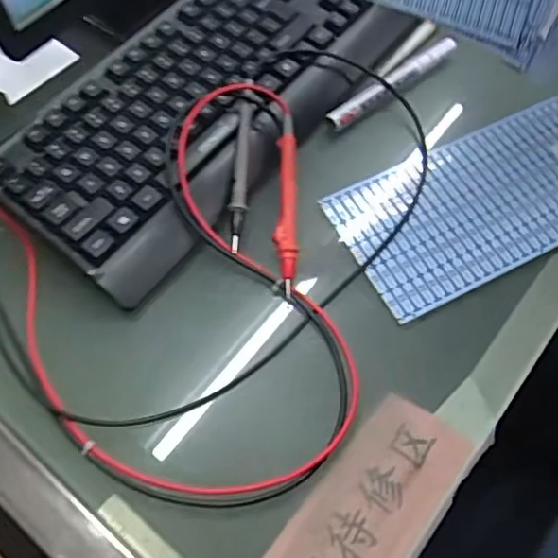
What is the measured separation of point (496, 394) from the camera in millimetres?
419

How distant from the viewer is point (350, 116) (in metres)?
0.508

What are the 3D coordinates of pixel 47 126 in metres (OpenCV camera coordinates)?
(-0.173, -0.114, 0.464)

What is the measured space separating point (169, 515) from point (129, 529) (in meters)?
0.025

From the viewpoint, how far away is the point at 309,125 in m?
0.535

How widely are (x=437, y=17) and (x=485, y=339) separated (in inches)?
8.42

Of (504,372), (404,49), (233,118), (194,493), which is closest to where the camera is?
(194,493)

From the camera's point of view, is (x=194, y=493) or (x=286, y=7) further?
(x=286, y=7)

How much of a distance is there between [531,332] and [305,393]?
163 millimetres

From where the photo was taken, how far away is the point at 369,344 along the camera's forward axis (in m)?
0.430

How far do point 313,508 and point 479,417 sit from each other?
120 millimetres

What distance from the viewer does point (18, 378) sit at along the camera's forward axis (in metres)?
0.410

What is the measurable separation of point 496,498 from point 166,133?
423 mm

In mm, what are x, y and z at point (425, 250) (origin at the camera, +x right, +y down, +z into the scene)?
(106, -21, 461)

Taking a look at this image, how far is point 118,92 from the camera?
0.483 meters

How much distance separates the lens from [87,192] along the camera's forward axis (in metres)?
0.445

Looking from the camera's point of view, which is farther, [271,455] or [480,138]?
[480,138]

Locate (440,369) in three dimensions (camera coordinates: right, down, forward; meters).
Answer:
(0.108, 0.060, 0.428)

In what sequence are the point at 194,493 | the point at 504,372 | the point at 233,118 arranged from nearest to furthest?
the point at 194,493 < the point at 504,372 < the point at 233,118

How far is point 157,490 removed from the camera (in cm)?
38.3

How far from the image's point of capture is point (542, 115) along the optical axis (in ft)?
1.703

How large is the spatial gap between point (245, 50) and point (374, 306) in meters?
0.235

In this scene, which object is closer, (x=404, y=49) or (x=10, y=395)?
(x=10, y=395)
